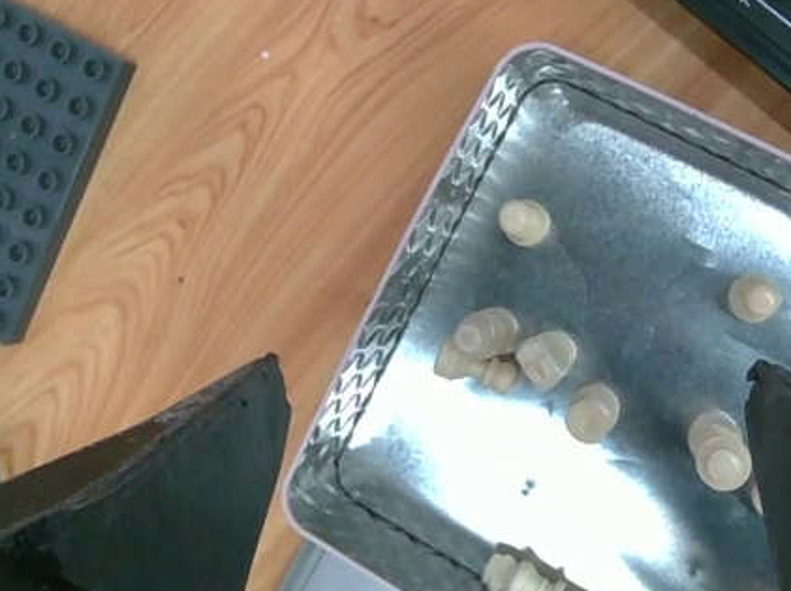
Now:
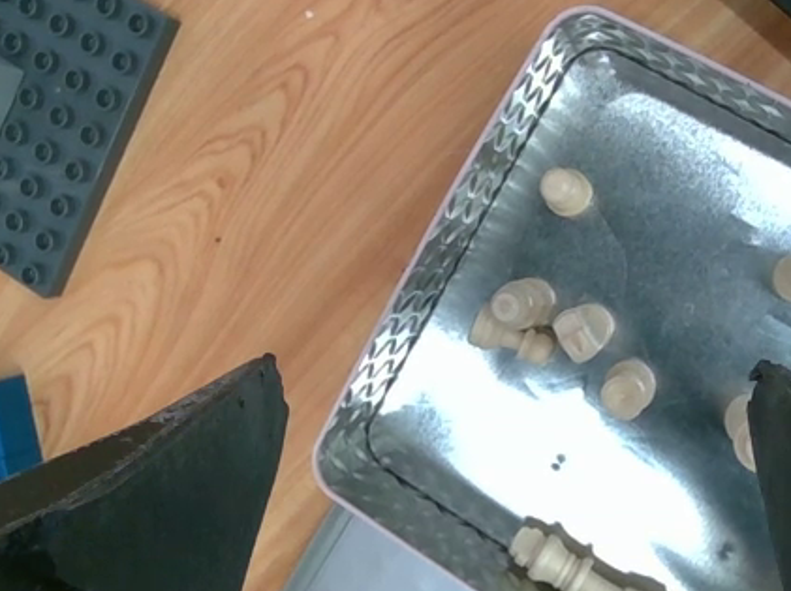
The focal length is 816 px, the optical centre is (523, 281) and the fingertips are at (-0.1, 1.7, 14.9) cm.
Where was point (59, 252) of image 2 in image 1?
[18, 298]
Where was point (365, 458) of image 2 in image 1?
[335, 493]
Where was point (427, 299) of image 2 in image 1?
[391, 332]
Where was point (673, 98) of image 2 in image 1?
[625, 127]
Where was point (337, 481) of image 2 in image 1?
[308, 518]
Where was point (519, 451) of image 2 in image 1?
[489, 477]
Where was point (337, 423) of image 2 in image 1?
[306, 459]
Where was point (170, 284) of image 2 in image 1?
[133, 326]
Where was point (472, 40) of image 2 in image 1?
[426, 77]
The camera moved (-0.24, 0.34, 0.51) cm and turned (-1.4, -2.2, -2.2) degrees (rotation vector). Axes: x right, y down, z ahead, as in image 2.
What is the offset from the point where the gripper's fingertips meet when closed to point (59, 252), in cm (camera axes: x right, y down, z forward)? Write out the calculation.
In image 1: (18, 298)
Lens distortion: small
Without the rotation = (18, 298) rotated by (1.4, 2.2, 2.2) degrees = (60, 260)
Parallax in y = 260 - 252 = 8 px, too small to triangulate
Depth by eye ~ 33.0 cm
Right of the camera ~ -19.0 cm
Down from the camera ~ -1.2 cm
Offset = (right, down, depth) - fingertips = (-19.0, -1.2, 33.0) - (-0.1, 1.7, 14.9) = (-18.9, -2.9, 18.1) cm
Between the fingers? no
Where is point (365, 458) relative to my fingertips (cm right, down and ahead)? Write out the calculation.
In image 1: (335, 493)
Lens distortion: small
Without the rotation = (335, 493) rotated by (1.4, 2.2, 2.2) degrees = (361, 464)
Parallax in y = 464 - 458 = 6 px, too small to triangulate
Depth by eye ~ 29.3 cm
Right of the camera = (x - centre x) * depth / focal length = (365 - 523) * 29.3 / 816 = -5.7 cm
Down from the camera = (y - centre y) * depth / focal length = (458 - 281) * 29.3 / 816 = 6.4 cm
Offset = (right, down, depth) - fingertips = (-5.7, 6.4, 29.3) - (-0.1, 1.7, 14.9) = (-5.6, 4.7, 14.4) cm
Between the fingers? no
